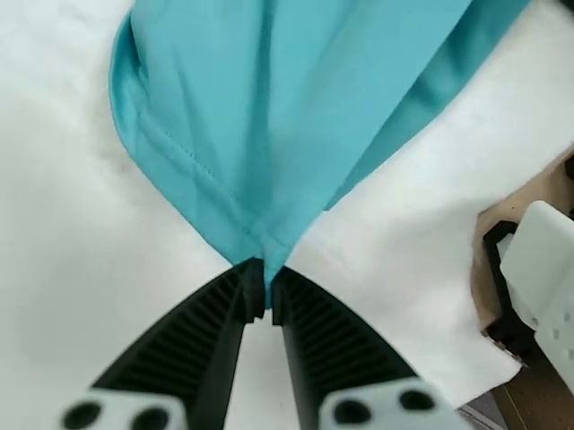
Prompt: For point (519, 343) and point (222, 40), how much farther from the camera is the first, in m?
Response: About 0.064 m.

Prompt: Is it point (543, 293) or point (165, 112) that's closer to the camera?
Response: Point (543, 293).

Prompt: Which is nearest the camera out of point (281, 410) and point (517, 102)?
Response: Point (517, 102).

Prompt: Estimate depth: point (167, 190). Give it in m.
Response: About 0.217 m.

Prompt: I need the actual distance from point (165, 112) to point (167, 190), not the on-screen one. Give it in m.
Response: About 0.041 m.

